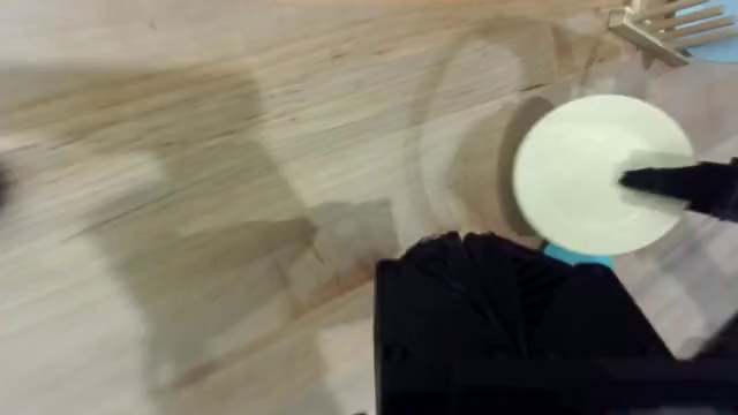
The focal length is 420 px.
1. How much distance separates the camera from the surface at (302, 77)?
(A) 0.248 m
(B) 0.448 m
(C) 0.075 m
(D) 0.137 m
A
2. For this image, determine the depth of the surface at (407, 273).
(A) 0.089 m
(B) 0.304 m
(C) 0.164 m
C
3. If I drew a straight line from the surface at (407, 273) to the surface at (257, 271), how long would it be?
(A) 0.117 m
(B) 0.059 m
A
4. What's the depth to the surface at (391, 362)?
(A) 0.194 m
(B) 0.302 m
(C) 0.125 m
C
5. what is distance of the surface at (257, 271) to the camera
(A) 0.997 m
(B) 0.249 m
(C) 0.125 m
(D) 0.498 m
B
6. Range to the surface at (662, 251)?
(A) 0.469 m
(B) 0.272 m
A
7. From this vantage point, how far off is the surface at (701, 270)?
(A) 1.025 m
(B) 2.026 m
(C) 0.518 m
C
8. Has the surface at (627, 83) got more than 0.67 m of space between it and the camera?
(A) No
(B) Yes
A
